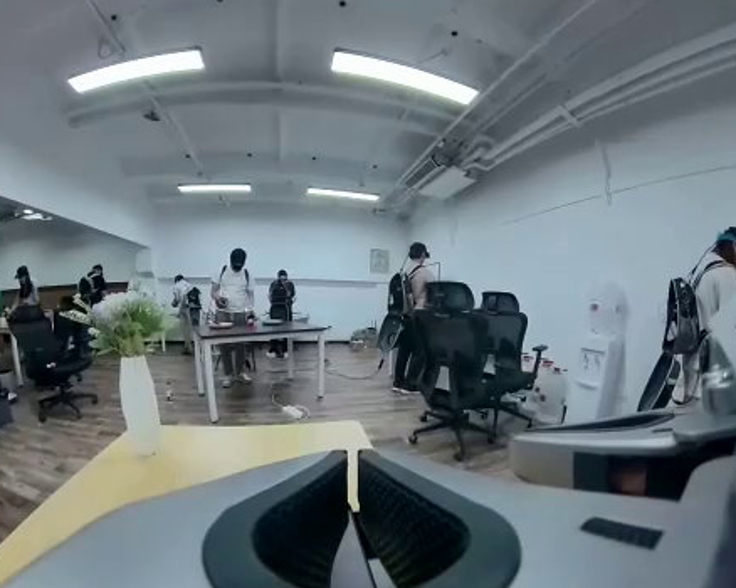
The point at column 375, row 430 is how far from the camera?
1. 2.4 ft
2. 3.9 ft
2

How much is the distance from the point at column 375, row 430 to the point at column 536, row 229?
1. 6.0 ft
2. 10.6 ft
1

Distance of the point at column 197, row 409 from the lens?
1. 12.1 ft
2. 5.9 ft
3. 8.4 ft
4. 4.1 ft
4

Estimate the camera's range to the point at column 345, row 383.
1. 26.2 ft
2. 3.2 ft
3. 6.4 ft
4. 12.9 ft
3

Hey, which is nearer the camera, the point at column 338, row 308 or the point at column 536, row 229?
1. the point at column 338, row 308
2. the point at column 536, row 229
2

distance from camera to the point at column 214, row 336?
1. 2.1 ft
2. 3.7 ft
2

